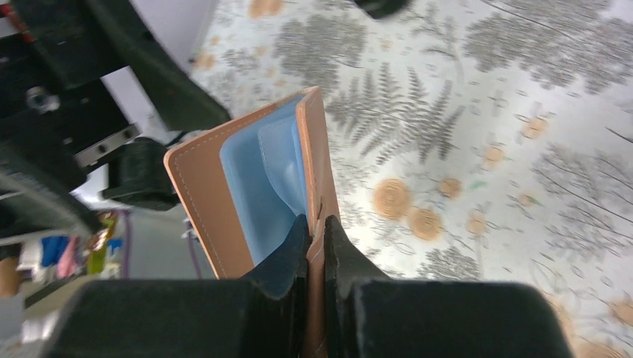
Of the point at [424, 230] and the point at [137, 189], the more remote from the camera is the point at [137, 189].
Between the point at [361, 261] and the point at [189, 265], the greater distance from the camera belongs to the point at [189, 265].
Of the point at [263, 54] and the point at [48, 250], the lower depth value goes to the point at [263, 54].
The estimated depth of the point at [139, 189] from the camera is 15.1 in.
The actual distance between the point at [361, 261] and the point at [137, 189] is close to 14.7 in.
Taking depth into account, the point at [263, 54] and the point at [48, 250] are 33.0 in apart.
